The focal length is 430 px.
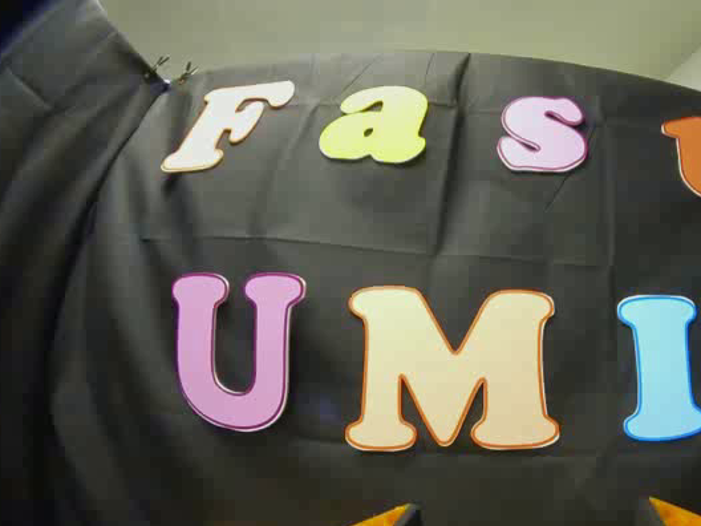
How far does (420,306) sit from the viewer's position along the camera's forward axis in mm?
643

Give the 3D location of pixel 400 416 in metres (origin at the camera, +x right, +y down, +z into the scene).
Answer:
(0.064, 0.258, 0.600)

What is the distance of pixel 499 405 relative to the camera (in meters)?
0.563

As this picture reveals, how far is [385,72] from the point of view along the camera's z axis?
2.785 feet

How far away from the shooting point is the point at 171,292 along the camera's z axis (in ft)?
2.613

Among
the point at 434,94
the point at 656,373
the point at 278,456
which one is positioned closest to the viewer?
the point at 656,373

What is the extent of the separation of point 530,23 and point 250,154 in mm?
1679

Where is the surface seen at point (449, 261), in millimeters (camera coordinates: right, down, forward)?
(156, -4, 663)

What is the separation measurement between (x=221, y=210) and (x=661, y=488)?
96.9cm

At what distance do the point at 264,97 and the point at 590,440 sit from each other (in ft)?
3.287

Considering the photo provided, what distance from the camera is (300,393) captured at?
655 millimetres

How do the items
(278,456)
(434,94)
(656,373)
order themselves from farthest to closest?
(434,94) > (278,456) > (656,373)

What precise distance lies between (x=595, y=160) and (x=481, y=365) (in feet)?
1.534

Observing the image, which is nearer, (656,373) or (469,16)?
(656,373)

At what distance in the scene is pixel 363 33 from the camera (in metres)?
1.921

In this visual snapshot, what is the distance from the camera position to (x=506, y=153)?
0.717 meters

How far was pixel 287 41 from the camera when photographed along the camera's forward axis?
1981 millimetres

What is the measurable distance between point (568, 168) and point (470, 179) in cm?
18.0

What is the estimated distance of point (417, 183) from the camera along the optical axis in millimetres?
721

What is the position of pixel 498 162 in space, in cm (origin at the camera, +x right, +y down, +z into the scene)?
(24.8, -20.9, 71.0)

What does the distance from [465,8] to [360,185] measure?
1600 mm

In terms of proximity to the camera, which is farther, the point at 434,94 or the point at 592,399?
the point at 434,94

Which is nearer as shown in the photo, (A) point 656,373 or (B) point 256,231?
(A) point 656,373
